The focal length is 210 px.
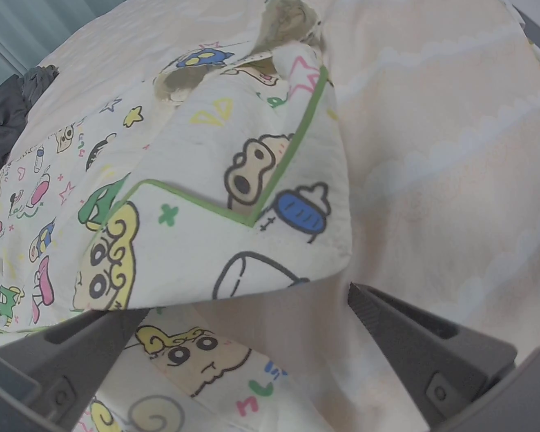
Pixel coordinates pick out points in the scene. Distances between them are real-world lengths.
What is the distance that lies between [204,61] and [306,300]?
0.16 meters

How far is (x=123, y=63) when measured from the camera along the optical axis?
0.21 meters

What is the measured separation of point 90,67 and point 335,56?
16.95 inches

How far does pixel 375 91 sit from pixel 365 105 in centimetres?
1.4

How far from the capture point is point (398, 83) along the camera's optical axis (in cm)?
11.7

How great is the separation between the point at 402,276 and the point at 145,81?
0.801 feet

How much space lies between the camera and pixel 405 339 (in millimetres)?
60

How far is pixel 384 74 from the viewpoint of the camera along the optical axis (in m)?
0.12

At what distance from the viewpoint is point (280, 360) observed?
9.4 centimetres

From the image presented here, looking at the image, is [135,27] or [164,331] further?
[135,27]

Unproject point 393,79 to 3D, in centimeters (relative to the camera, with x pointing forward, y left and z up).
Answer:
(11.8, -8.8, 9.0)

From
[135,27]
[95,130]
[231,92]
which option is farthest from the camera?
[135,27]

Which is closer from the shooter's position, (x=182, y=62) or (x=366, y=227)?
(x=366, y=227)

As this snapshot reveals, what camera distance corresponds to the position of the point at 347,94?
0.12m

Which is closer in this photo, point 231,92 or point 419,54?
point 231,92

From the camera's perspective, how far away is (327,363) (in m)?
0.09

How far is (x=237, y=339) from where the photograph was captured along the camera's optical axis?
99 millimetres

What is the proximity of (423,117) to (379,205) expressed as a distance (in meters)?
0.07

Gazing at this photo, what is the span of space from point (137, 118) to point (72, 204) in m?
0.09

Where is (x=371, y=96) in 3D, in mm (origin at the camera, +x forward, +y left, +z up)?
(118, -68, 75)

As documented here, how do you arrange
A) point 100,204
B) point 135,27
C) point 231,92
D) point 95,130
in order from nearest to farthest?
1. point 231,92
2. point 100,204
3. point 95,130
4. point 135,27

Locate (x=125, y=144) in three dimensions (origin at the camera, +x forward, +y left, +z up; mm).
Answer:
(129, 108, 51)

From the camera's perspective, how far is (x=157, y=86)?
0.13 m
